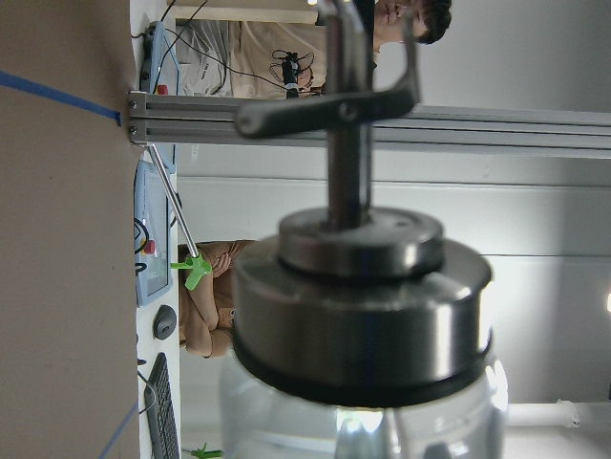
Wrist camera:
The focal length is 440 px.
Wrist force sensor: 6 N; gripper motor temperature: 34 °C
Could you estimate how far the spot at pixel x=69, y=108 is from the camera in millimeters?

About 423 millimetres.

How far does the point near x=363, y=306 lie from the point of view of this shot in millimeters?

About 187 millimetres from the camera.

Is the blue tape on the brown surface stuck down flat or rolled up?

The blue tape is stuck down flat in strips.

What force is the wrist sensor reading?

The wrist force sensor reads 6 N.

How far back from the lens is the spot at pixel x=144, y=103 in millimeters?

568 millimetres or so.

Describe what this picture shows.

A sideways view of a workspace shows a clear container with a shiny metal top and a crank handle up close, with a brown surface marked with blue tape, a metal post, a keyboard, a mouse and people in the background.

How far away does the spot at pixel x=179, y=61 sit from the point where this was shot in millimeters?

Roughly 1479 millimetres from the viewpoint.

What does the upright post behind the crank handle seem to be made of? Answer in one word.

Metal

